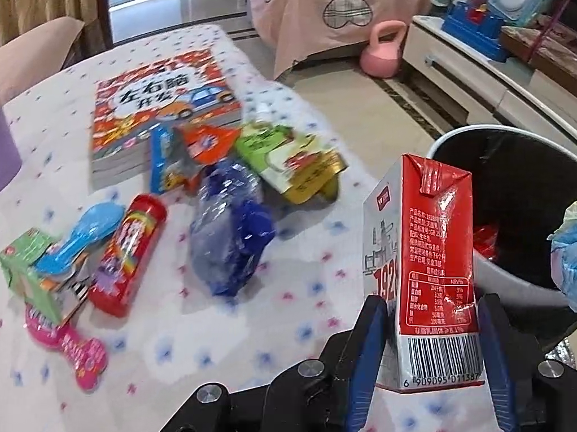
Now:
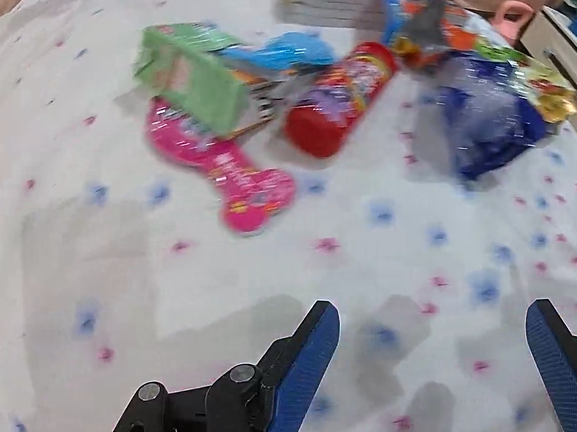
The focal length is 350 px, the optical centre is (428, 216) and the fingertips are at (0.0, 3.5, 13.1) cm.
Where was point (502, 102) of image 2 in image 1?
[221, 222]
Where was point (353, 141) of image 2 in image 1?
[141, 292]
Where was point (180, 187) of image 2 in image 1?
[53, 365]
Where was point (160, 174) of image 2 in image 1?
[42, 357]
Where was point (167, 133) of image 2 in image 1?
[36, 328]
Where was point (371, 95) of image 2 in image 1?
[138, 252]
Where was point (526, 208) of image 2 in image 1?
[294, 301]
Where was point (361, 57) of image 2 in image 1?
[128, 217]
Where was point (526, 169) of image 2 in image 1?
[299, 255]
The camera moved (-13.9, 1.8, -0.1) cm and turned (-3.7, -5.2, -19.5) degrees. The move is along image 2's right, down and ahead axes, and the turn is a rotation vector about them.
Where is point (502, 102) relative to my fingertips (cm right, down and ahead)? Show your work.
In image 1: (221, 222)
Lens distortion: too large to triangulate
Estimated depth ~ 18.8 cm
Right of the camera ~ 4.2 cm
Down from the camera ~ -6.5 cm
From the fingertips = (right, down, depth) - fingertips = (4.2, -6.5, 18.8) - (0.0, 3.5, 13.1) = (4.2, -10.0, 5.7) cm
Is that point where the fingertips would close? no
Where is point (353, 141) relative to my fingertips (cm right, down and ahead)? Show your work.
In image 1: (141, 292)
Lens distortion: too large to triangulate
Estimated depth ~ 18.9 cm
Right of the camera ~ -4.2 cm
Down from the camera ~ -4.2 cm
From the fingertips = (right, down, depth) - fingertips = (-4.2, -4.2, 18.9) - (0.0, 3.5, 13.1) = (-4.2, -7.7, 5.8) cm
Is that point where the fingertips would close? no
